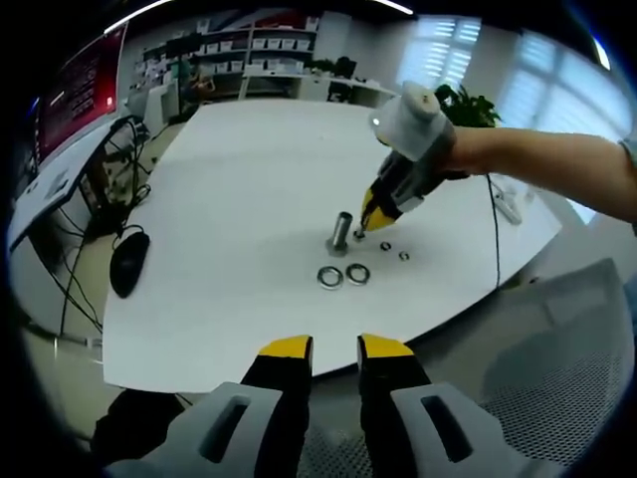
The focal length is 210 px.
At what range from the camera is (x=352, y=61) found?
2828 mm

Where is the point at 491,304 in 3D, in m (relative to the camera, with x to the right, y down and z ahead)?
(0.308, 0.118, 0.306)

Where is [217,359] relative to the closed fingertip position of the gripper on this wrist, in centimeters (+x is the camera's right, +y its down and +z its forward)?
(-12.7, 8.4, 6.5)

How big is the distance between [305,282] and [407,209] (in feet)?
0.54

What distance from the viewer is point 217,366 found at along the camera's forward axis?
0.18 m

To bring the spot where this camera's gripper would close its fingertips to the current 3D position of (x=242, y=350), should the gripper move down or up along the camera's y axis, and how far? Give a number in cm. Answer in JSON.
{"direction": "down", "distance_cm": 7.3}

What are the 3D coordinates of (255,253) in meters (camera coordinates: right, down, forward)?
(-0.109, 0.016, 0.294)

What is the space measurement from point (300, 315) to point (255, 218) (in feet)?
0.59

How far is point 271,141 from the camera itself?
54.2 cm

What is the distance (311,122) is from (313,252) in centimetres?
61.0

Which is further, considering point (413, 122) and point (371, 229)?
point (371, 229)

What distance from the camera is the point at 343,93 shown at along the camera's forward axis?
11.061 ft

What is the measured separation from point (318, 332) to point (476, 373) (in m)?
0.25

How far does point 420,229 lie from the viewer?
39.8 centimetres

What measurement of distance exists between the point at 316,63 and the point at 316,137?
325.9 cm

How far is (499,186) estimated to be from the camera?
750mm

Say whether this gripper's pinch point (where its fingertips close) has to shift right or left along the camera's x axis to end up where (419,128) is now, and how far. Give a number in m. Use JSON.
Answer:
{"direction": "right", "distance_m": 0.086}

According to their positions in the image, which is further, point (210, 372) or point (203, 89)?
point (203, 89)

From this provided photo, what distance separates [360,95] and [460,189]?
3.75 m

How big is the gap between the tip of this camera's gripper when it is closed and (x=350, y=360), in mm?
134

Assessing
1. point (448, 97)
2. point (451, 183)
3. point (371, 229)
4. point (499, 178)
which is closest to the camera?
point (371, 229)

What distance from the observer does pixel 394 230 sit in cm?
38.0

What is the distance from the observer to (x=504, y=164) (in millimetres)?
167

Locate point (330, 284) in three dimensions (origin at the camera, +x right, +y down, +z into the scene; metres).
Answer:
(0.001, 0.057, 0.284)

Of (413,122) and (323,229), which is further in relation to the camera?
(323,229)

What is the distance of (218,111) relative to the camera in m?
0.72

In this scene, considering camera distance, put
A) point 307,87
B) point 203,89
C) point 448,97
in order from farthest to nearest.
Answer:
1. point 203,89
2. point 307,87
3. point 448,97
